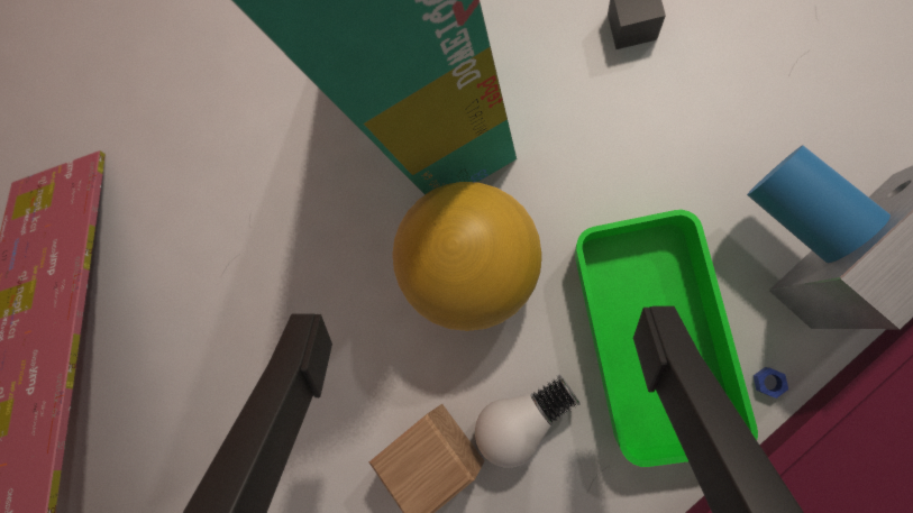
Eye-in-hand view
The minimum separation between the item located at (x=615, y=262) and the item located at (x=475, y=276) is 1.4 centimetres.
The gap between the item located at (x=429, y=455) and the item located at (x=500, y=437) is 0.4 centimetres.
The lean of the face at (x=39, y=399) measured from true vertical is 75 deg.
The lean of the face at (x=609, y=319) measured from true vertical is 90 deg.
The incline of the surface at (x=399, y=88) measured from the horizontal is 90 deg.
